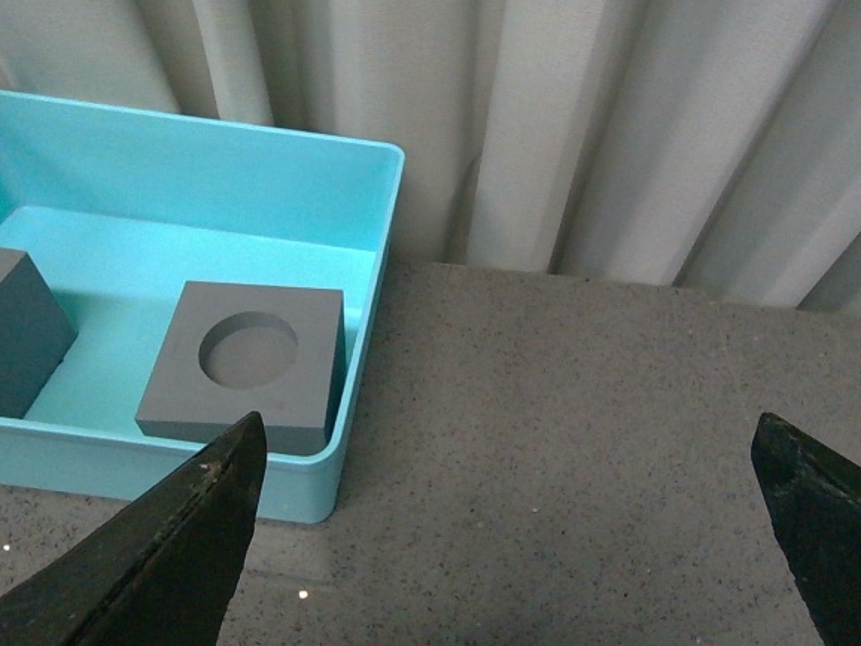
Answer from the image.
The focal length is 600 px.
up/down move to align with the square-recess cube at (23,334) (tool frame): Down: 4.8 inches
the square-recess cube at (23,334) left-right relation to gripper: Left
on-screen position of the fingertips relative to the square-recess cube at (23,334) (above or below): Below
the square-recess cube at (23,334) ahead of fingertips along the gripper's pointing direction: 8.3 inches
